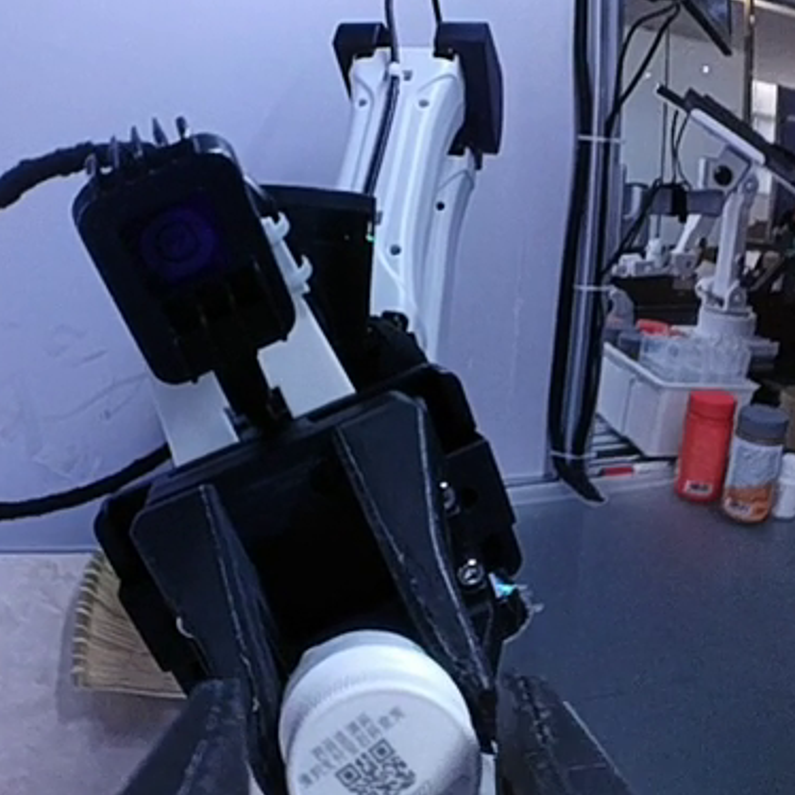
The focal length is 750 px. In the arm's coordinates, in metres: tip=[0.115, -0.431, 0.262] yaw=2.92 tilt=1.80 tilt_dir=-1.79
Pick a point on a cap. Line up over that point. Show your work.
Cap: pixel (381, 742)
Going straight down, the gripper lands at: (371, 708)
Gap right in the picture ≈ 0.001 m
Gap up in the picture ≈ -0.010 m
Picture right, in the arm's axes = (cos(yaw), sin(yaw)) = (cos(2.92), sin(2.92)) = (-0.976, 0.220)
Picture up, in the arm's axes = (-sin(yaw), cos(yaw)) = (-0.220, -0.976)
Move = gap right × picture right + gap up × picture up = 0.001 × (-0.976, 0.220) + (-0.010) × (-0.220, -0.976) = (0.001, 0.010) m
Goal = tip + move = (0.115, -0.431) + (0.001, 0.010) = (0.116, -0.421) m
Length of the move = √(0.001² + 0.010²) = 0.010 m
Lined up already (within 0.02 m)? 0.010 < 0.02, so yes
